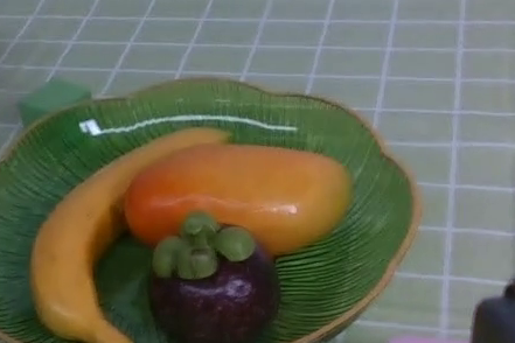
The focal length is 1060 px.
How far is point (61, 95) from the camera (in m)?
0.692
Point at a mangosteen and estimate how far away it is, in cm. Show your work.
Pixel: (216, 288)
Opposite edges: (164, 240), (259, 334)
Apparent span = √((259 - 164)² + (334 - 240)²) = 134 px
Actual span ≈ 6.2 cm
Distance from the camera = focal length · actual span / apparent span = 1060 · 6.2 / 134 = 49.0 cm
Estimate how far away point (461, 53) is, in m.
0.717
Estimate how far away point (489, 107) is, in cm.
66.0
